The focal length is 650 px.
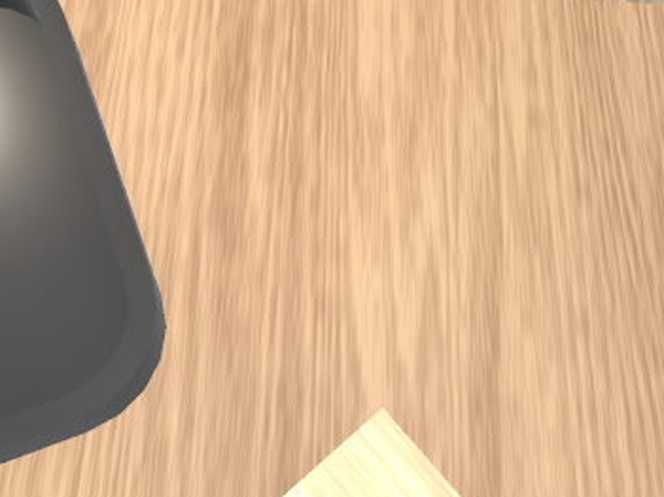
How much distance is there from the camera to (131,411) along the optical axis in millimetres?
180

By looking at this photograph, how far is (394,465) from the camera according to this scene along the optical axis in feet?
0.486

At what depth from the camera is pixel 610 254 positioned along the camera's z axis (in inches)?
8.42

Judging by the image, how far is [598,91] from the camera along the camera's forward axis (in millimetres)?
238

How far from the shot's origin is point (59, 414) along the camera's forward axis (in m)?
0.161

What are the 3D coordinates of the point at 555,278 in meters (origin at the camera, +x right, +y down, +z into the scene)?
(0.070, 0.010, 0.209)

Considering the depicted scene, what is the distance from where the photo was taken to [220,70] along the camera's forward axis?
0.226 metres

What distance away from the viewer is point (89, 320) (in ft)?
0.610

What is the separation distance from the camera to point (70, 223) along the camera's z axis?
0.644 feet

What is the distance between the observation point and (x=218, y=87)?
22.3 cm
